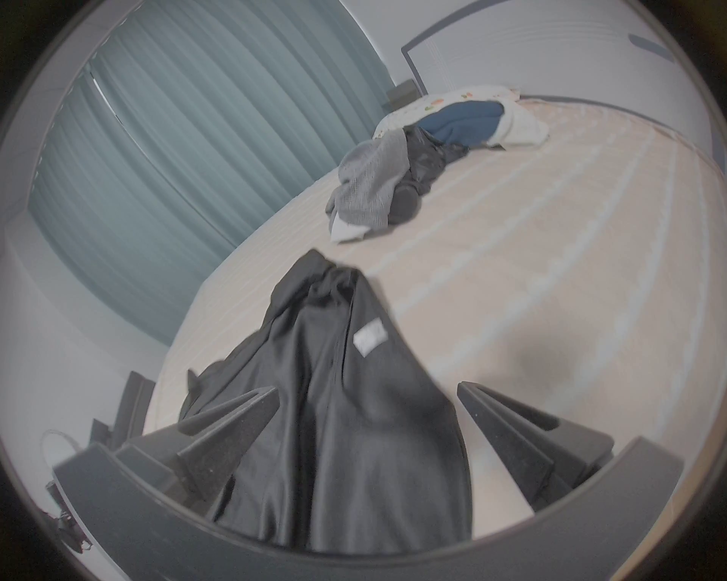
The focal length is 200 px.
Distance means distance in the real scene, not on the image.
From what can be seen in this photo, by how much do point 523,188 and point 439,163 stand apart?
0.600 ft

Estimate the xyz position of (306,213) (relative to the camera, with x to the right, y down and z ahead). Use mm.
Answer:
(-191, -262, 628)

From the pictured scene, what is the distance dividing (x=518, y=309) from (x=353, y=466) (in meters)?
0.18

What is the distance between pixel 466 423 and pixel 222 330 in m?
0.52

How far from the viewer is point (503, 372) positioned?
0.12m

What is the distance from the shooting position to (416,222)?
27.4 cm

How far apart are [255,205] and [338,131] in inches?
31.04

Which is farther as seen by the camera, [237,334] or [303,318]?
[237,334]

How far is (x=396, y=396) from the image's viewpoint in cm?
13.9

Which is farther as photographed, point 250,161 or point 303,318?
point 250,161

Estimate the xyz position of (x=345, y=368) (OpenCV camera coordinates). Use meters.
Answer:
(-0.016, 0.074, 0.180)

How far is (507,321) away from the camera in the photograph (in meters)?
0.14

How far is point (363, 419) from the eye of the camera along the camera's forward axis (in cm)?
14.5

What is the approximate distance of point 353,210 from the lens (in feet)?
0.89

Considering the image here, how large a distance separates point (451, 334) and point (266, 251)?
624 mm

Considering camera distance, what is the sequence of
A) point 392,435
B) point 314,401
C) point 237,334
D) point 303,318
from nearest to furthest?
point 392,435, point 314,401, point 303,318, point 237,334

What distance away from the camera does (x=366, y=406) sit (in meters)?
0.15

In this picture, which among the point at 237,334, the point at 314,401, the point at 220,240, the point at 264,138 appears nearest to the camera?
the point at 314,401

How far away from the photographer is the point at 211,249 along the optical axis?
1.29 meters

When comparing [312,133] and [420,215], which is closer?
[420,215]

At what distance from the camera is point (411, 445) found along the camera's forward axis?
115 mm

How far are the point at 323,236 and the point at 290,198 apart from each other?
1.13 metres

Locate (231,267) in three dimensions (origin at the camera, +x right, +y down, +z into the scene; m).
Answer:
(-0.617, -0.111, 0.817)
